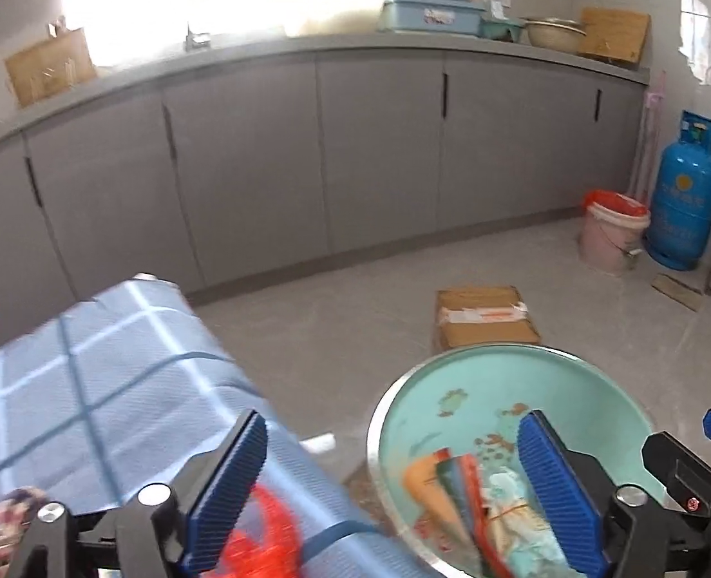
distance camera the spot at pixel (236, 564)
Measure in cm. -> approx. 16.5 cm
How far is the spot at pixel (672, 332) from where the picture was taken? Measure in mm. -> approx. 983 mm
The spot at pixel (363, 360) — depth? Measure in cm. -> approx. 102.1 cm
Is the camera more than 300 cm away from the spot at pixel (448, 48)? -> no
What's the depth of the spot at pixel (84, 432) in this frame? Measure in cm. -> approx. 25.5 cm
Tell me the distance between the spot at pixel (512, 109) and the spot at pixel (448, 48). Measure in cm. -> approx. 35.3 cm
